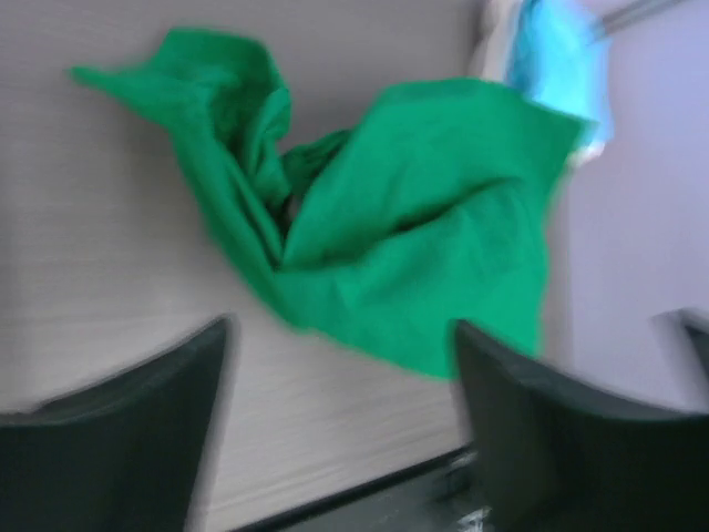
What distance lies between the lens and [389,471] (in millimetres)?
568

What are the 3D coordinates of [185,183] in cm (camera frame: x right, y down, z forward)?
(-16.9, -8.5, 43.1)

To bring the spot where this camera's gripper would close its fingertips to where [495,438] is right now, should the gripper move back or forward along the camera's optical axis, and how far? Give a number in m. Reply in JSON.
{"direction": "back", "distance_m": 0.049}

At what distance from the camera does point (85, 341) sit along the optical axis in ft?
1.241

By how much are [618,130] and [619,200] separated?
0.417ft

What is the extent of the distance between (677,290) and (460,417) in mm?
427

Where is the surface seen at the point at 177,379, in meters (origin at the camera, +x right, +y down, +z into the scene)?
(-0.038, 0.024, 0.093)

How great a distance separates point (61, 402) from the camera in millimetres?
75

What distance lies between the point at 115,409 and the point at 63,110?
1.330ft

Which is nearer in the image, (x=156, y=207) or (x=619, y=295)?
(x=156, y=207)

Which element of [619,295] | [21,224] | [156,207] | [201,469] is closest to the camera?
[201,469]

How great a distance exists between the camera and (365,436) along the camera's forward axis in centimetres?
54.7

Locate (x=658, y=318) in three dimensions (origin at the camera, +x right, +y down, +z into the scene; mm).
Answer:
(520, 86, 738)

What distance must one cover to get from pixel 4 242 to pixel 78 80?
0.505ft

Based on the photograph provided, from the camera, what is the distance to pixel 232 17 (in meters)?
0.464

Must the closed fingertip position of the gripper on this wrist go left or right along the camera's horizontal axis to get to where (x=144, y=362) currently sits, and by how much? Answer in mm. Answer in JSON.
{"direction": "left", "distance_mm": 44}

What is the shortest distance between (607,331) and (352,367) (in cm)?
54.4

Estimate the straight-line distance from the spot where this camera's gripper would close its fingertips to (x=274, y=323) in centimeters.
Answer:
34.6

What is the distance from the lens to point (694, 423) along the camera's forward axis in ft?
0.150

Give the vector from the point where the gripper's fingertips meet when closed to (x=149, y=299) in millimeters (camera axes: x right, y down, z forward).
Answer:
(-192, 11, 260)

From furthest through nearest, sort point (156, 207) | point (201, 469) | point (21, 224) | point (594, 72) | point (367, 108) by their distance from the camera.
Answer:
1. point (594, 72)
2. point (367, 108)
3. point (156, 207)
4. point (21, 224)
5. point (201, 469)

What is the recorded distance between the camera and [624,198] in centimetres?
77.7

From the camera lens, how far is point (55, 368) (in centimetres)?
36.5

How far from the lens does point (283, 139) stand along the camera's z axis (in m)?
0.494

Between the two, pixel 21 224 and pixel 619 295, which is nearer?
pixel 21 224

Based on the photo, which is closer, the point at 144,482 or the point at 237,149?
the point at 144,482

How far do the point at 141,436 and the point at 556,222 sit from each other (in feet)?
2.856
